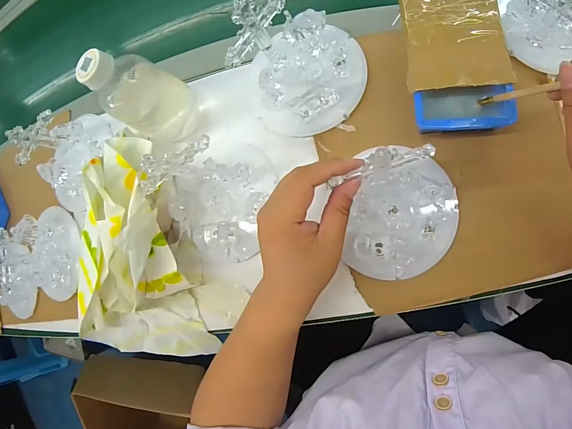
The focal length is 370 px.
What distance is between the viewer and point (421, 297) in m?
0.347

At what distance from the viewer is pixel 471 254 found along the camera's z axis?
0.333 metres

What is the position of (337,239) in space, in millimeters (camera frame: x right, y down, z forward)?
(39, 19, 280)

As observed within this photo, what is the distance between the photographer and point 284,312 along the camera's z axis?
0.295 metres

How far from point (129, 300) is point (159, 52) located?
0.321 m

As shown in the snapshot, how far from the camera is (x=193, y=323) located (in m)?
0.401

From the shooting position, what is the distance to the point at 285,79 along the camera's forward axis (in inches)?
14.95

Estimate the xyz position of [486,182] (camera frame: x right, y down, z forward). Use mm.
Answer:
(198, -34, 330)

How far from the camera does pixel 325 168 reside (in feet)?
0.852

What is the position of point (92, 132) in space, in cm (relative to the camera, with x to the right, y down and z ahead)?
(-27.1, -10.8, 44.8)

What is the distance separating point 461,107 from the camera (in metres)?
0.317

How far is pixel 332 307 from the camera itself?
0.367 m

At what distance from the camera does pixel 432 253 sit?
13.24 inches
